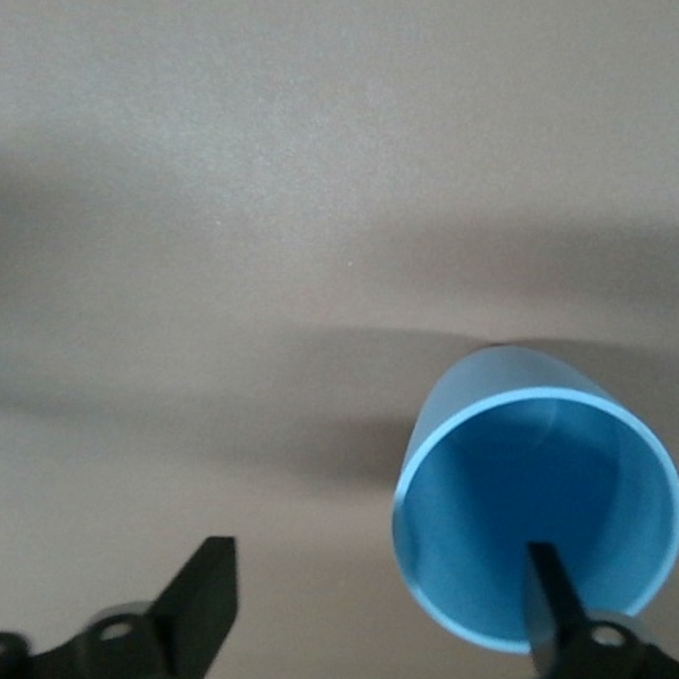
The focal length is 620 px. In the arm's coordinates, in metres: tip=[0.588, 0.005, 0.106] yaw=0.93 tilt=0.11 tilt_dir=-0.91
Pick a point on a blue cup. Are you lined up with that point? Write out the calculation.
Blue cup: pixel (525, 453)
Where the gripper would land: (401, 448)
Gap right in the image ≈ 0.054 m
Gap up in the image ≈ -0.002 m
Image right, in the arm's axes = (cos(yaw), sin(yaw)) = (cos(0.93), sin(0.93)) = (0.598, 0.802)
Image up, in the arm's axes = (-sin(yaw), cos(yaw)) = (-0.802, 0.598)
Move = gap right · image right + gap up · image up = 0.054 · (0.598, 0.802) + (-0.002) · (-0.802, 0.598) = (0.034, 0.042) m
Target = tip + move = (0.588, 0.005) + (0.034, 0.042) = (0.622, 0.047) m
Distance to move = √(0.034² + 0.042²) = 0.054 m
Lined up (within 0.02 m)? 0.054 ≥ 0.02, so no
